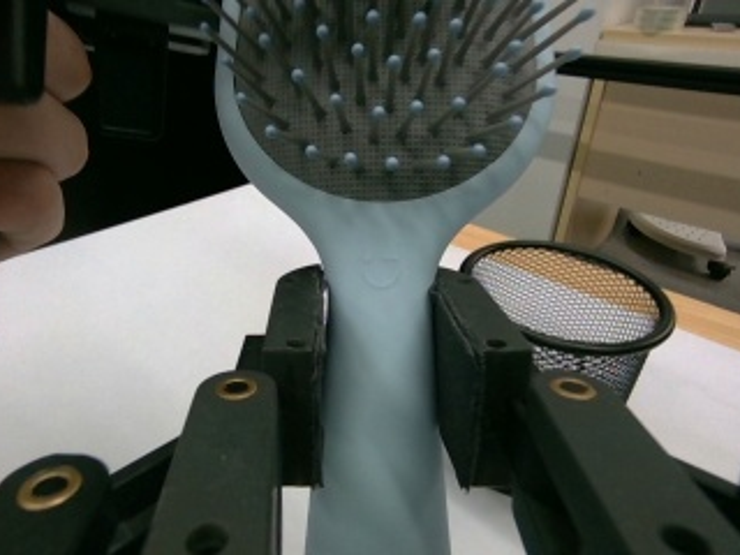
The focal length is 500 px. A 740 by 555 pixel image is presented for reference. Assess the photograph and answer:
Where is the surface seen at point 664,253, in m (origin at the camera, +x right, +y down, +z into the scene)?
(1.034, -0.086, 1.852)

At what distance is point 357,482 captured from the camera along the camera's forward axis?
0.083 metres

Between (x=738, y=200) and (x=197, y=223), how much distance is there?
1265 millimetres

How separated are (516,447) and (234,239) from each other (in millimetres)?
430

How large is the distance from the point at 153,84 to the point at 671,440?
1.016 ft

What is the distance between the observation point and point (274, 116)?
87mm

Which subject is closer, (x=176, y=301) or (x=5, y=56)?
(x=5, y=56)

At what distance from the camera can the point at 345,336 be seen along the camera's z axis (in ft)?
0.287

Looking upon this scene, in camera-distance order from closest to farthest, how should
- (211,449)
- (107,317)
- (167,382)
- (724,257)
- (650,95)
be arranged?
(211,449) < (167,382) < (107,317) < (650,95) < (724,257)

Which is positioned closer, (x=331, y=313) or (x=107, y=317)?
(x=331, y=313)

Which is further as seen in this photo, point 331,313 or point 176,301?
point 176,301

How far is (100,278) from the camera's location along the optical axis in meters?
0.400

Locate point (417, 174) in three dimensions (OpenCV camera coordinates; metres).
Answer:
(0.008, -0.018, 0.088)

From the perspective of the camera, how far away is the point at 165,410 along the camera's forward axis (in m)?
0.281

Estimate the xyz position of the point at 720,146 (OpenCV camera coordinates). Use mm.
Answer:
(794, -298, 1205)

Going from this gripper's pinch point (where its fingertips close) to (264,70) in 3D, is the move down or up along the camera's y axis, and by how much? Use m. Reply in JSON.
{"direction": "up", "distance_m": 0.043}

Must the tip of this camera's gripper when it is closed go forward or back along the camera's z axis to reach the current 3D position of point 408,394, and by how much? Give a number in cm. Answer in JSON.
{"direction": "back", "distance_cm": 2.6}

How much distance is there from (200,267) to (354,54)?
371 mm

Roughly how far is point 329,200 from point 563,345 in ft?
0.468

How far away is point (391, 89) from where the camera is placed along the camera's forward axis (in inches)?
3.35

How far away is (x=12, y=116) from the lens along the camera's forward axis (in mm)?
115

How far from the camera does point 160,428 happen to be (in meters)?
0.270

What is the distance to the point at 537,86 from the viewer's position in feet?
0.303

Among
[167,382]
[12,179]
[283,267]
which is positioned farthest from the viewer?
[283,267]

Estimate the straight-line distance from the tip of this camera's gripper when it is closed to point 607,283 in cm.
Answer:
18.1

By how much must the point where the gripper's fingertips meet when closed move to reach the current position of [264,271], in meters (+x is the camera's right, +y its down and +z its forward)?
(-0.090, -0.011, 0.309)

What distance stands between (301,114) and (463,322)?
4.5cm
